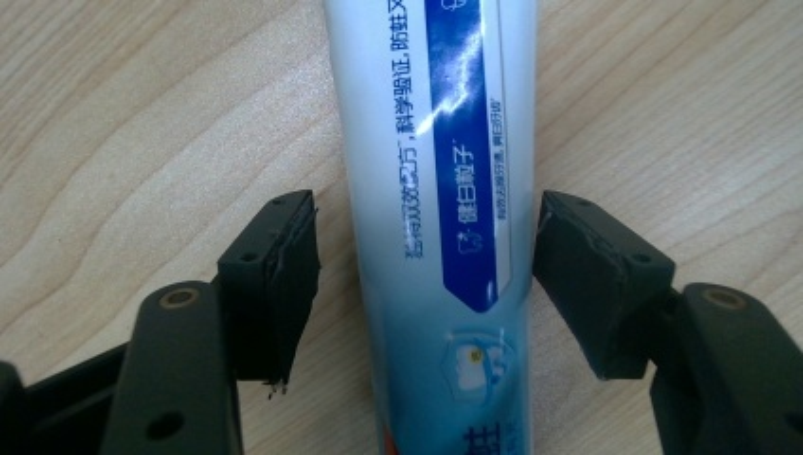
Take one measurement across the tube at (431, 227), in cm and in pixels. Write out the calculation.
Actual size ≈ 3.7 cm
Opposite edges: (355, 227), (535, 227)
Size in pixels = 535 - 355 = 180 px
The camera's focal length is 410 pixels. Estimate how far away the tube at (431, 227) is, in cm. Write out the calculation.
Depth = focal length × actual size / size in pixels = 410 × 3.7 / 180 = 8.4 cm
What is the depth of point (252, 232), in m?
0.078
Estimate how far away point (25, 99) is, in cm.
10.4
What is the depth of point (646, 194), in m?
0.112
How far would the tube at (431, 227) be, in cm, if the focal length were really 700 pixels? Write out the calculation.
Depth = focal length × actual size / size in pixels = 700 × 3.7 / 180 = 14.4 cm
